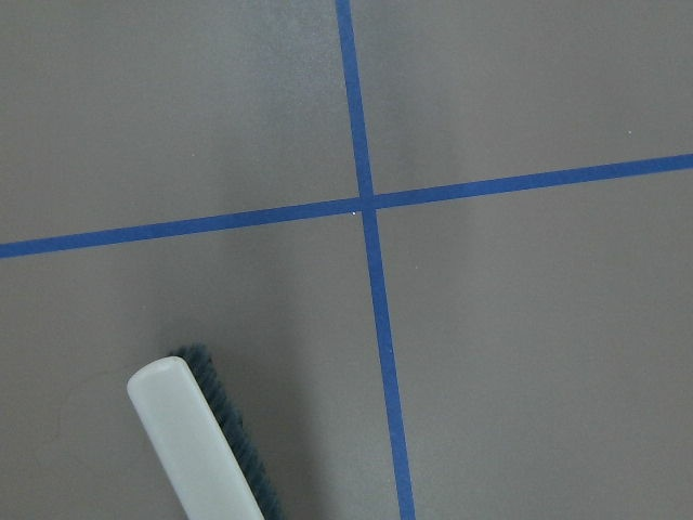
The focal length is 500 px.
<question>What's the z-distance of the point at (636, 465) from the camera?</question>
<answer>33 centimetres</answer>
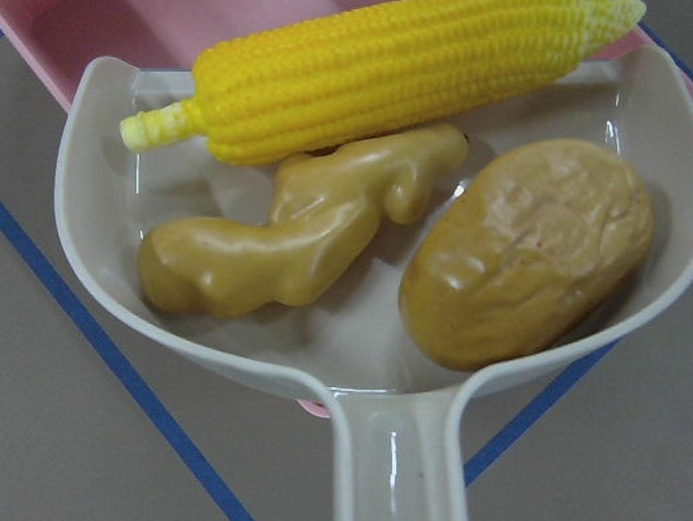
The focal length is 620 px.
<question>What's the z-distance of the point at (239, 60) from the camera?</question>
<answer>21 centimetres</answer>
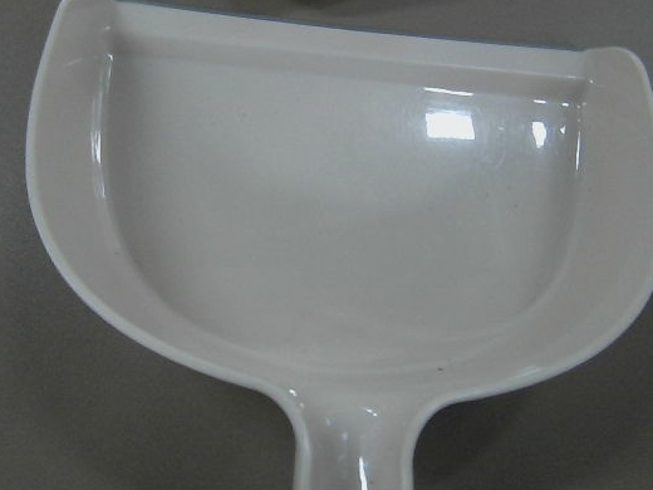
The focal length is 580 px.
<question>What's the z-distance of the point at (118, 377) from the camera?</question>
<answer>22 centimetres</answer>
